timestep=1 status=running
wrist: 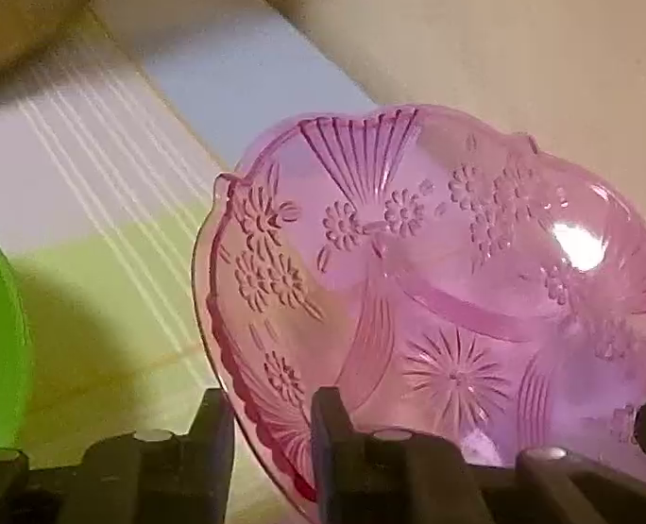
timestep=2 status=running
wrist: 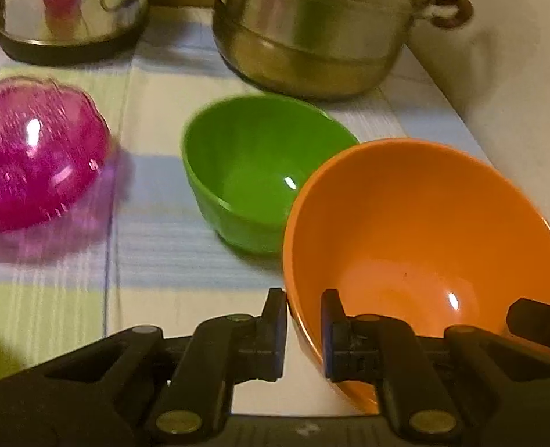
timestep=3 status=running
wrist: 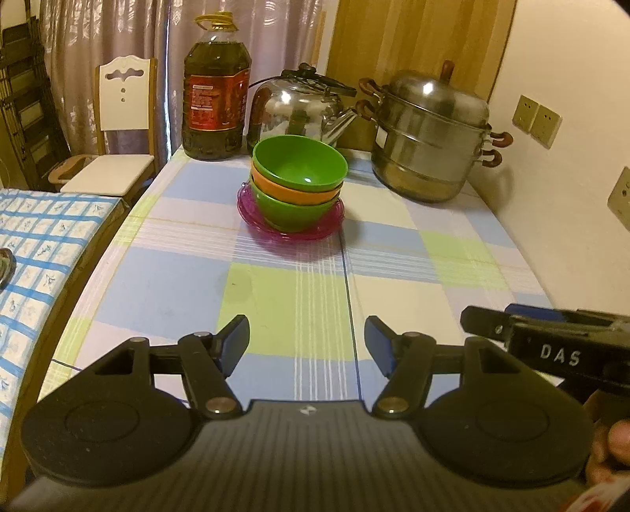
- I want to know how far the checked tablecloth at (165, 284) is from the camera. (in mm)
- 368 mm
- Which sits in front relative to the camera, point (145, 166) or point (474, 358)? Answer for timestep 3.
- point (474, 358)
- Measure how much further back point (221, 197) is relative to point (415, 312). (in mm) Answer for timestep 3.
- 132 mm
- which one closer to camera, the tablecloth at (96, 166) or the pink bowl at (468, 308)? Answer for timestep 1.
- the pink bowl
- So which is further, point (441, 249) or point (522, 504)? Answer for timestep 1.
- point (441, 249)
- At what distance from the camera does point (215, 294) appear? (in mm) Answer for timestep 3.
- 374 mm
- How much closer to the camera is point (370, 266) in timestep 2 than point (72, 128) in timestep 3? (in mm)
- 1171 mm
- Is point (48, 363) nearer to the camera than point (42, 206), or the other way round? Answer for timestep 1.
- point (48, 363)
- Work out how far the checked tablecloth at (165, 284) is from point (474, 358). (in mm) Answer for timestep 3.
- 383 mm
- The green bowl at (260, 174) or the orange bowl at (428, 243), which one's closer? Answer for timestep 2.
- the orange bowl
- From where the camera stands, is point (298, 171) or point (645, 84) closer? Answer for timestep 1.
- point (298, 171)
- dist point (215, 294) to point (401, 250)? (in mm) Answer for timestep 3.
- 321 mm
